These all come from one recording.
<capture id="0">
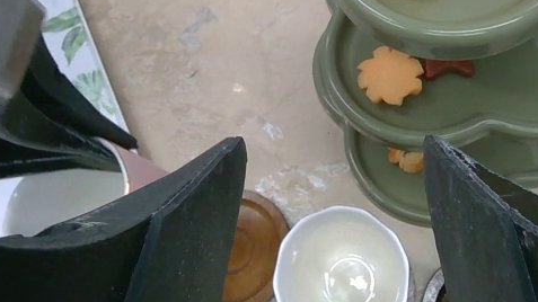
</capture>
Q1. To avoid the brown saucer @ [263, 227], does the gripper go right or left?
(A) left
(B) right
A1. (B)

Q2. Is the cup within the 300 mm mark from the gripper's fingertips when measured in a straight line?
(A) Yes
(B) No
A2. (A)

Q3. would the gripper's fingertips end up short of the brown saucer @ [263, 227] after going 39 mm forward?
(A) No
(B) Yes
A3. (B)

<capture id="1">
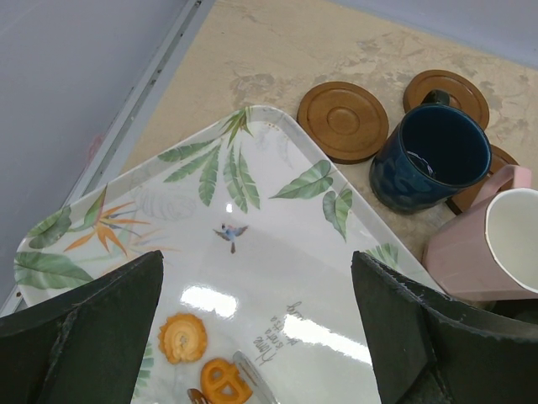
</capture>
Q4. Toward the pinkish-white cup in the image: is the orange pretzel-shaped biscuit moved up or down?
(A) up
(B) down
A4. (A)

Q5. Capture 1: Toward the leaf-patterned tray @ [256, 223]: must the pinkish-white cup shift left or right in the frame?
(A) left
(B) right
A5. (A)

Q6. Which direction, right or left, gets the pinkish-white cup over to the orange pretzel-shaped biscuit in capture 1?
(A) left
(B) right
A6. (A)

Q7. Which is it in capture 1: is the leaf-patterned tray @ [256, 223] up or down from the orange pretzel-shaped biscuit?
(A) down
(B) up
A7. (B)

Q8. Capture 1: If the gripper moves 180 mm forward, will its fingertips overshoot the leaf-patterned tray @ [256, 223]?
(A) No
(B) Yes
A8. (B)

